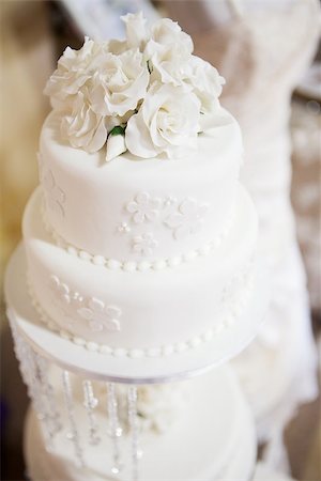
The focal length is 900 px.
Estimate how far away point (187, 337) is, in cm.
79.1
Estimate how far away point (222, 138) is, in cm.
76.8
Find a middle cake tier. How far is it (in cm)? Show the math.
Pixel: (140, 294)
Edges: (31, 294), (249, 288)
Size in the image = √((249 − 31)² + (294 − 288)²) = 218 px
Real size ≈ 18.8 cm
Distance from the camera = focal length × real size ÷ size in the image = 900 × 18.8 ÷ 218 = 77.6 cm
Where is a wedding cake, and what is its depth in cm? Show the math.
Pixel: (138, 201)
Edges: (138, 15), (141, 355)
Size in the image = √((141 − 138)² + (355 − 15)²) = 340 px
Real size ≈ 28.5 cm
Distance from the camera = focal length × real size ÷ size in the image = 900 × 28.5 ÷ 340 = 75.4 cm
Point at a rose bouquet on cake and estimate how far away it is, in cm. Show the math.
Pixel: (137, 92)
Edges: (47, 94), (220, 88)
Size in the image = √((220 − 47)² + (94 − 88)²) = 173 px
Real size ≈ 14.1 cm
Distance from the camera = focal length × real size ÷ size in the image = 900 × 14.1 ÷ 173 = 73.4 cm
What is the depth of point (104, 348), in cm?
78.8
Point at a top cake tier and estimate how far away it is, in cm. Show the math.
Pixel: (139, 197)
Edges: (45, 201), (235, 195)
Size in the image = √((235 − 45)² + (201 − 195)²) = 190 px
Real size ≈ 15.8 cm
Distance from the camera = focal length × real size ÷ size in the image = 900 × 15.8 ÷ 190 = 74.8 cm
